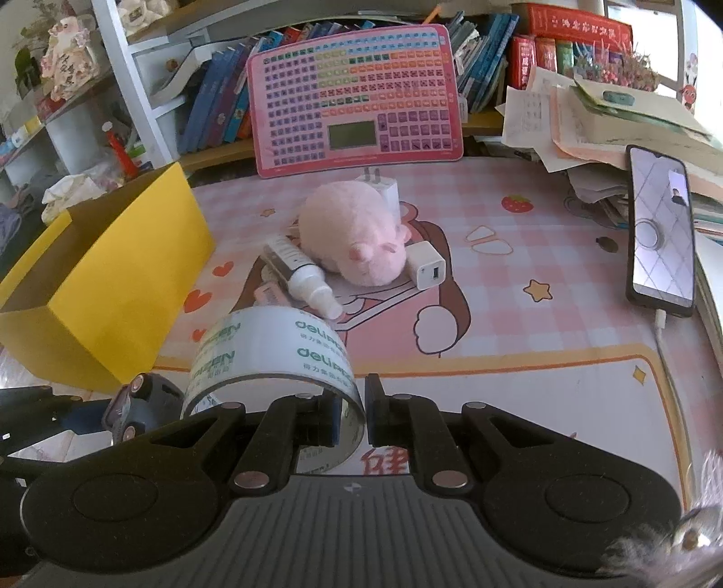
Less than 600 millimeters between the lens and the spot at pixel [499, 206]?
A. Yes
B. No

A

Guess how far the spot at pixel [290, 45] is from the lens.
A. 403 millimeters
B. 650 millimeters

A

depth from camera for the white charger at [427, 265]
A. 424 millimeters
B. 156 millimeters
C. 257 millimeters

C

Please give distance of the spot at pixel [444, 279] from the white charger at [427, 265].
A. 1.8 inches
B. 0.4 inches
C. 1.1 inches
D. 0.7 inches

C

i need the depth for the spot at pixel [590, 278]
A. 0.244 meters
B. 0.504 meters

A

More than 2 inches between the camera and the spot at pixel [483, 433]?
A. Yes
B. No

A

